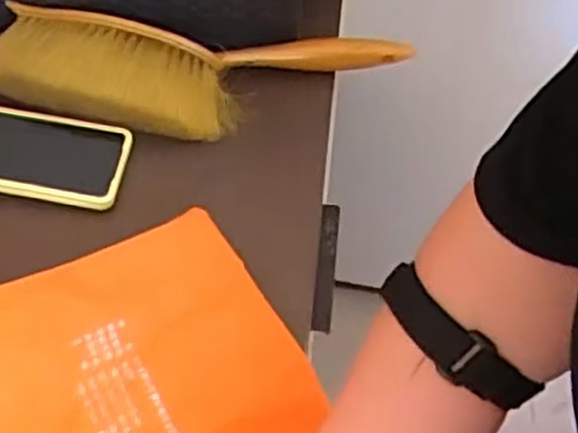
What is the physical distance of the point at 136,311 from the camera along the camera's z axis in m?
0.52

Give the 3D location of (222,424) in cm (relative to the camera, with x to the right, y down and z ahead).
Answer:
(-4.3, 13.1, 48.9)

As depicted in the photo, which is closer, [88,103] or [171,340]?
[171,340]

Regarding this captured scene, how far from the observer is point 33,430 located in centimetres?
46.8

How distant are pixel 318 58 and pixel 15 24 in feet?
0.93

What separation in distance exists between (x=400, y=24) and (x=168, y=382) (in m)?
0.59

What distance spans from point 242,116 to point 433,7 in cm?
37.2

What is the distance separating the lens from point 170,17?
68.4 cm

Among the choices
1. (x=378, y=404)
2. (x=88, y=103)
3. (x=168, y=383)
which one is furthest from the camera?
(x=88, y=103)

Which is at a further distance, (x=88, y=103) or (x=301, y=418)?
(x=88, y=103)

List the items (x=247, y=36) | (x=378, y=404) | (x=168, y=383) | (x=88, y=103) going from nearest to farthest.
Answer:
(x=378, y=404) → (x=168, y=383) → (x=88, y=103) → (x=247, y=36)

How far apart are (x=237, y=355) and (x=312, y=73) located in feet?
0.99

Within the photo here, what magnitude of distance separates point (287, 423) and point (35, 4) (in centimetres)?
42.5

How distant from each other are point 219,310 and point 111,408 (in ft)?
0.32

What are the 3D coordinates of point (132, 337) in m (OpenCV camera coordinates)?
(-0.107, 0.082, 0.513)

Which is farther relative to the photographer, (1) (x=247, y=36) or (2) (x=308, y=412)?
(1) (x=247, y=36)

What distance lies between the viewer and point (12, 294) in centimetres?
49.3

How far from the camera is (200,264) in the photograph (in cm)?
54.4

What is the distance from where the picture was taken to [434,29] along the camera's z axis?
3.102ft

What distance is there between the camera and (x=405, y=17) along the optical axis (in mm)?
922

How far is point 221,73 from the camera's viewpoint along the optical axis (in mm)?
684

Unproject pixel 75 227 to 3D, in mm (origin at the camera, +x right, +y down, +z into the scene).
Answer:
(-175, 9, 607)

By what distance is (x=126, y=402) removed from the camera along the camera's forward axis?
0.49 meters
